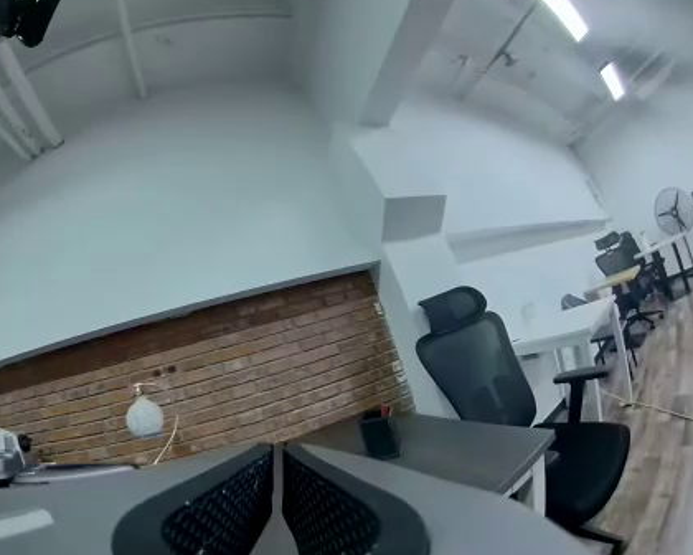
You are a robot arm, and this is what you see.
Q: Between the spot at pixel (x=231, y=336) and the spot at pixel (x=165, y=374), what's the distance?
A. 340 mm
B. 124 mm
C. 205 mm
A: A
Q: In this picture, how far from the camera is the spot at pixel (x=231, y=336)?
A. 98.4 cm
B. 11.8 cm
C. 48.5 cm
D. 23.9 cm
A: A
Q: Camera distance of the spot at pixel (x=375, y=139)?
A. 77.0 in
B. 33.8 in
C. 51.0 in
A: C
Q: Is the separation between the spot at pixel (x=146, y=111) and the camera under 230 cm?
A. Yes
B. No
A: A
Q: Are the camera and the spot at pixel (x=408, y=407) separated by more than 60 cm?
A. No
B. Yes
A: B
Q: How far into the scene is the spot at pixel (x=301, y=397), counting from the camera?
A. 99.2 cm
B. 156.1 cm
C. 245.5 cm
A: A
